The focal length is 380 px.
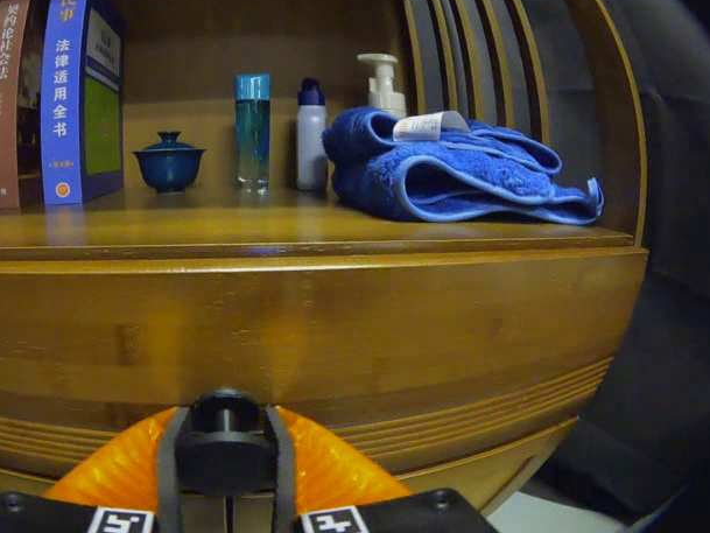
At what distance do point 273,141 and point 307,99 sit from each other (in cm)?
9.7

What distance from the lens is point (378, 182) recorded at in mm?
217

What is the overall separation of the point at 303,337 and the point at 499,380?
0.375 ft

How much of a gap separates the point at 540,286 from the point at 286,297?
126 millimetres

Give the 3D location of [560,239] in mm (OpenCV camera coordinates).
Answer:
(118, -16, 193)

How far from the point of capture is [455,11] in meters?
0.347

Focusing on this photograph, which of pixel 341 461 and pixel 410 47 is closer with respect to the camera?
pixel 341 461

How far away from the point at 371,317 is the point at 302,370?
1.40 inches

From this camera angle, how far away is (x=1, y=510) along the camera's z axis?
3.8 cm

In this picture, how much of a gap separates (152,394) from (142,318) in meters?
0.039

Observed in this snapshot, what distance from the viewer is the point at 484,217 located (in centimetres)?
23.4

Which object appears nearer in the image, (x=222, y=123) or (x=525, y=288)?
(x=525, y=288)

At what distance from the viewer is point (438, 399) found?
0.173 m

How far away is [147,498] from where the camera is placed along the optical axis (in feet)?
0.232

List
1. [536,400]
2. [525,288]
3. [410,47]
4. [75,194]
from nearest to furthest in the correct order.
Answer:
[525,288] → [536,400] → [75,194] → [410,47]

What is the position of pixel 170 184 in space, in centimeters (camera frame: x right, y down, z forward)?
(-17.5, -9.3, 33.2)

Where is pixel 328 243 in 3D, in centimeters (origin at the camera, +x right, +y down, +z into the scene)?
(-1.0, -1.0, 14.9)

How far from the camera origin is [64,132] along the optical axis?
9.15 inches

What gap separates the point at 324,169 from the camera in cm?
39.6

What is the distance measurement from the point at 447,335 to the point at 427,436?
0.065 m

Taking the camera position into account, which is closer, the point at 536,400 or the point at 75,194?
the point at 536,400

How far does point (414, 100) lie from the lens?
1.599 feet

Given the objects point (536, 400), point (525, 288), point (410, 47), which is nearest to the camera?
point (525, 288)
